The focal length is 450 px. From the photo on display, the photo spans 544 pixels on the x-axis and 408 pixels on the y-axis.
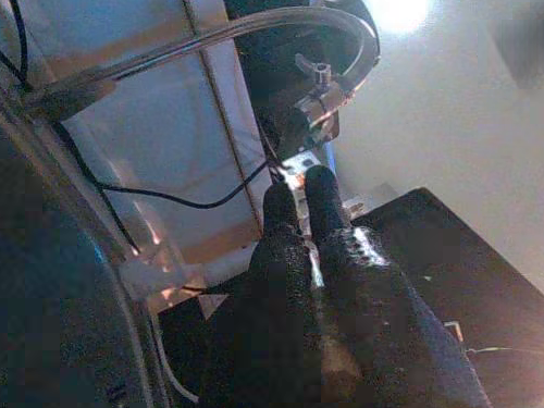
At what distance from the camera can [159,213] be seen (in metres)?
0.649

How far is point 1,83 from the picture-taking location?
408 mm

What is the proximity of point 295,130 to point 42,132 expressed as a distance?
27.9cm

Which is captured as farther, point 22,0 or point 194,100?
point 194,100

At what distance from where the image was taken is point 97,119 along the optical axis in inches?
20.51

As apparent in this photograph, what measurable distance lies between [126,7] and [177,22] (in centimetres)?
5.5

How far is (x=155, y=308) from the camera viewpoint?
1.934 ft

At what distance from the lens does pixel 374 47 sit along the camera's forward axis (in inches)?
15.67

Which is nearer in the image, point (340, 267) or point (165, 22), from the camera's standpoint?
point (340, 267)

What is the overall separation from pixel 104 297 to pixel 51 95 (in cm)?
23.0

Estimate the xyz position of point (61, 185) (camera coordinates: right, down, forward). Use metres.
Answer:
(-0.221, -0.019, 0.461)

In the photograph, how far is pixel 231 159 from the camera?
62.6 centimetres

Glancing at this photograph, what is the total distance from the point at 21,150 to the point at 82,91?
78 millimetres

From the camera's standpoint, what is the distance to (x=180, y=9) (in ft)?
1.555

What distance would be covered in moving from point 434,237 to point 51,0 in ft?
1.637

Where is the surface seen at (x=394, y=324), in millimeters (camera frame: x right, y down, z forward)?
(17, 17, 62)

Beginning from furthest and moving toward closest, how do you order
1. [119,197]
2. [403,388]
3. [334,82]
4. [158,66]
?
1. [119,197]
2. [158,66]
3. [334,82]
4. [403,388]

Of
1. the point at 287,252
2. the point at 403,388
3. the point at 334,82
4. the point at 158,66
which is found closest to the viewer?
the point at 403,388

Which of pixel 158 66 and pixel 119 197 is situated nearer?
pixel 158 66

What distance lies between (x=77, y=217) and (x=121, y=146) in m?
0.120

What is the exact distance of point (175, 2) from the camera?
46.8 centimetres

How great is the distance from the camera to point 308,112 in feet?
1.119

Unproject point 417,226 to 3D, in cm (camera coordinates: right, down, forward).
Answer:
(19.0, 3.0, 57.1)
